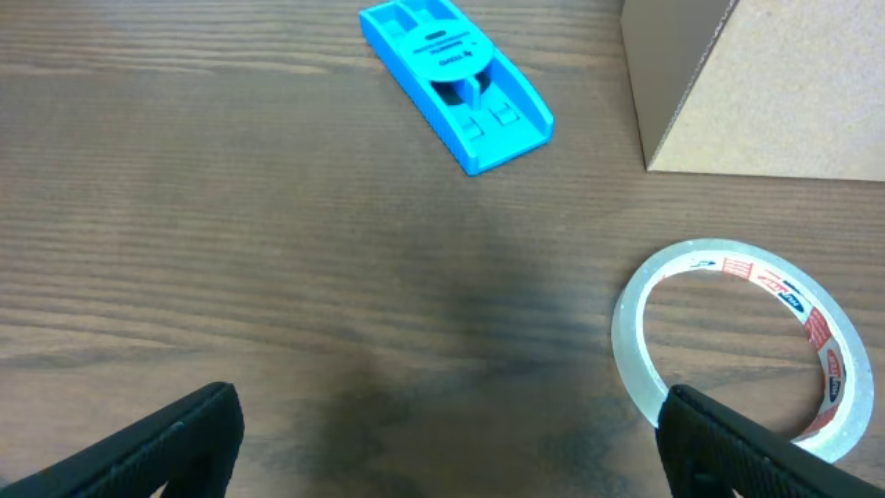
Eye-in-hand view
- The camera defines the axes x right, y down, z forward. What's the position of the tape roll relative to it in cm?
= 11.8, 0.2, 19.7
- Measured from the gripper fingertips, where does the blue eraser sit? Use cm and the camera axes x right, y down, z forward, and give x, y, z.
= 2.0, -11.3, 15.1
